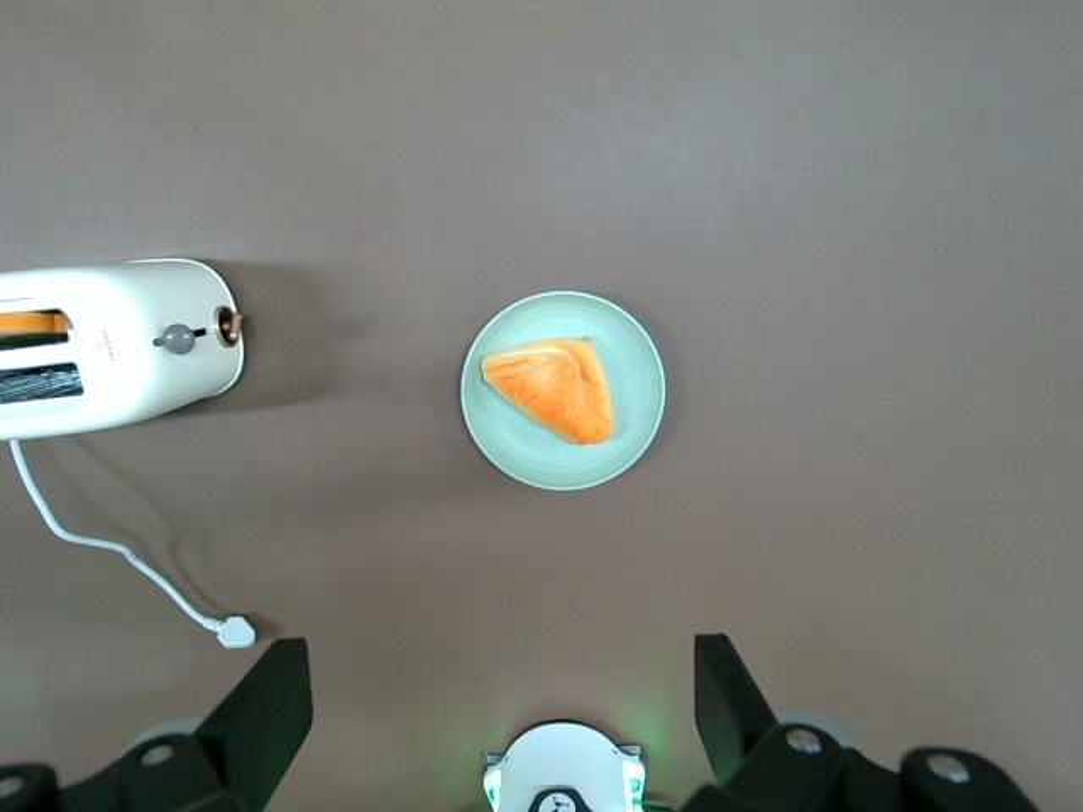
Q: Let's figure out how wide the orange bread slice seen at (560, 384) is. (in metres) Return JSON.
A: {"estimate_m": 0.098}
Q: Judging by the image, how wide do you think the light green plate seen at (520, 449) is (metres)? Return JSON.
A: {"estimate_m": 0.200}
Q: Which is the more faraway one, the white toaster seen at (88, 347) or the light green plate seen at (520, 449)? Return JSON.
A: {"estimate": "light green plate"}
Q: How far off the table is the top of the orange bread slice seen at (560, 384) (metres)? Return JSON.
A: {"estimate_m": 0.046}
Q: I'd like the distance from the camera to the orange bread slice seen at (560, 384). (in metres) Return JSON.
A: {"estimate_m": 0.613}
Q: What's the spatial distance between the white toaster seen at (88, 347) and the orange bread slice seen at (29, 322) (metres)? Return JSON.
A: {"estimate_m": 0.043}
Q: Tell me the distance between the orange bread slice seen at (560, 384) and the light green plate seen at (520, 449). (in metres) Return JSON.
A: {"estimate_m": 0.089}
